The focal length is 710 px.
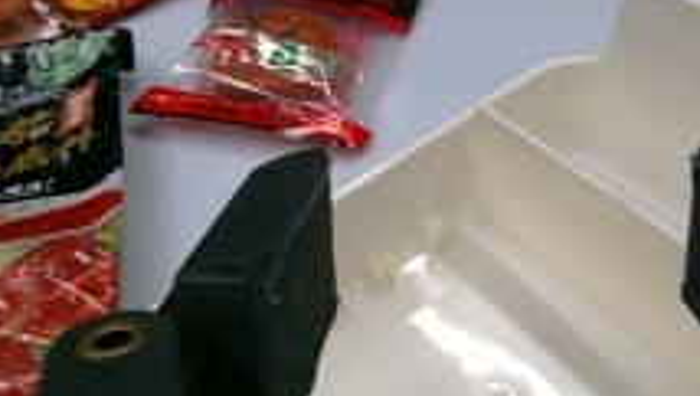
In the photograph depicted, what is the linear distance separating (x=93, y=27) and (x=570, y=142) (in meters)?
0.261

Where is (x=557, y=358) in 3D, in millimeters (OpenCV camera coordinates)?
(72, 55, 240)

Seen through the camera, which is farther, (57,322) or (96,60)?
(96,60)

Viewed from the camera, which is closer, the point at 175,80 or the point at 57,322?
the point at 57,322

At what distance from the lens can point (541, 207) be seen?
24.6 cm

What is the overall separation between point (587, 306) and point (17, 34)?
0.318 meters

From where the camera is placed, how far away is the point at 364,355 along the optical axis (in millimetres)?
250

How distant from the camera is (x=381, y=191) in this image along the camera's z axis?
9.51 inches

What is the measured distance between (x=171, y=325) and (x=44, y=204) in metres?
0.232

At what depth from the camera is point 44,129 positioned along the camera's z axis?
1.056 ft

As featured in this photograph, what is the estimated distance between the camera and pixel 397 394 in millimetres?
240

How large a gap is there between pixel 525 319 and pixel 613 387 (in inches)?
1.50

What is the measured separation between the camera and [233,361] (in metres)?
0.073

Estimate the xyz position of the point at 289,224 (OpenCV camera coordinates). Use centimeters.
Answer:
(-0.6, 0.3, 8.3)

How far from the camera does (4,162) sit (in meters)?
0.307

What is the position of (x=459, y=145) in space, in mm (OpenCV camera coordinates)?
(40, -19, 256)

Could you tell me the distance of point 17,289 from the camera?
0.806 ft

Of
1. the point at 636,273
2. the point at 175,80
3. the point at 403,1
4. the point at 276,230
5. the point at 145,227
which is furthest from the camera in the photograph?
the point at 403,1

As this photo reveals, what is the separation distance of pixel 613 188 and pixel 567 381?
8.8 centimetres

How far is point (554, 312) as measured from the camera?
0.251m

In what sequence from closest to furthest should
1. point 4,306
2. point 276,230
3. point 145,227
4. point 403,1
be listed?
1. point 276,230
2. point 4,306
3. point 145,227
4. point 403,1

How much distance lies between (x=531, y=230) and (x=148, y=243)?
151 mm

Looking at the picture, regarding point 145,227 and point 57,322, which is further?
point 145,227
